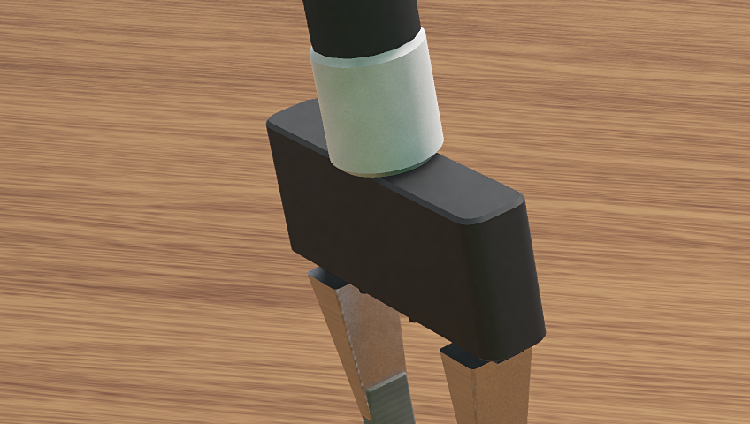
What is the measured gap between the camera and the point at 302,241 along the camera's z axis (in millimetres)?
984

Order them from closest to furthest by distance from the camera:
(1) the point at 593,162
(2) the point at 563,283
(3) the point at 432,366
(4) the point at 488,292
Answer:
1. (4) the point at 488,292
2. (3) the point at 432,366
3. (2) the point at 563,283
4. (1) the point at 593,162

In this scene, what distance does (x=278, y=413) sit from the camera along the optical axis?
5.749 feet

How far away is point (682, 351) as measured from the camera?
183.6 centimetres

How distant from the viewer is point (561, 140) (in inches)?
85.92

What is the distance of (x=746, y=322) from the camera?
187.6 cm

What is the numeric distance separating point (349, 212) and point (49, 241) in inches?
42.92

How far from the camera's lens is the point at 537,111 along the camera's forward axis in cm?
223.9

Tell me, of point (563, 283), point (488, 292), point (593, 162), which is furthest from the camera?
point (593, 162)

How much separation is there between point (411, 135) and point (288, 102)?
1.359 meters

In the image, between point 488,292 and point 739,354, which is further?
point 739,354

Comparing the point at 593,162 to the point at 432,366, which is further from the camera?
the point at 593,162

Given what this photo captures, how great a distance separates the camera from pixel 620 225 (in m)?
2.027

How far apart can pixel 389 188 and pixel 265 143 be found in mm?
1276

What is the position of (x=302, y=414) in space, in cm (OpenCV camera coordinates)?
(-5.0, 14.1, 175.1)

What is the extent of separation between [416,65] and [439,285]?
0.079m

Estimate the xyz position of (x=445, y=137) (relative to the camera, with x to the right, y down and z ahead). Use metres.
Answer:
(0.061, -0.065, 2.187)

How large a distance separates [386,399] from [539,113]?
1.251 metres

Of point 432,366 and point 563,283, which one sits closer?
point 432,366

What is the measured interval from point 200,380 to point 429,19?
2.427 feet

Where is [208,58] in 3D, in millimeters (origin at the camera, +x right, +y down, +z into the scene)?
(-155, -143, 2353)

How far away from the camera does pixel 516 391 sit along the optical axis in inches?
36.37

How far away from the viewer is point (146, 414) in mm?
1751
